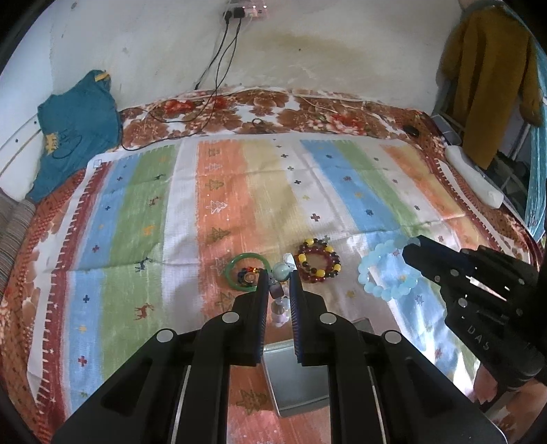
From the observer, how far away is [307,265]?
34.6 centimetres

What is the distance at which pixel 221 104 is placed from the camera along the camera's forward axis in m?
0.752

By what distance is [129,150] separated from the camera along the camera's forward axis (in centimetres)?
55.4

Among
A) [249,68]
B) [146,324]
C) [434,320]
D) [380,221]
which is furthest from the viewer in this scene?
[249,68]

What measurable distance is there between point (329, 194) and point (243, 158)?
0.245 meters

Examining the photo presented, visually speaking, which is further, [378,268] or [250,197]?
[250,197]

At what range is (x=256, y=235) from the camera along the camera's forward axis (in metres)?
0.392

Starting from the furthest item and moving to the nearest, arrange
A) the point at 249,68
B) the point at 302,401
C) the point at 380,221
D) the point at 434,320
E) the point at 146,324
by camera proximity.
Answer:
the point at 249,68 → the point at 380,221 → the point at 434,320 → the point at 146,324 → the point at 302,401

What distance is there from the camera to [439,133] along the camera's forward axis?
0.833 metres

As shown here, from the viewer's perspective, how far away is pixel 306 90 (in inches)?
33.23

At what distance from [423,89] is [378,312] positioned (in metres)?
1.299

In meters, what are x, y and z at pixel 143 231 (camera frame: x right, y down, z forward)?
(-0.257, 0.018, 0.363)

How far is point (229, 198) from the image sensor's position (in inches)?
17.61

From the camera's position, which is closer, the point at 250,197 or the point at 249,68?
the point at 250,197

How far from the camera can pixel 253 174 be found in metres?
0.508

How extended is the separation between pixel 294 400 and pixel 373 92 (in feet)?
4.085

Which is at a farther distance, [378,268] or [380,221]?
[380,221]

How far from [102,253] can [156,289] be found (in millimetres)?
158

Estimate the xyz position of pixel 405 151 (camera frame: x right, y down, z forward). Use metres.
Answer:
(0.548, -0.299, 0.730)

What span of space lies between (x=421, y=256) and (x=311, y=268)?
220mm

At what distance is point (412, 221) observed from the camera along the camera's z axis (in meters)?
0.460

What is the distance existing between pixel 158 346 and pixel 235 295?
0.266 meters

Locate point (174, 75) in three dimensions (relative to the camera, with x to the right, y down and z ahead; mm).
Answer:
(-427, -631, 681)
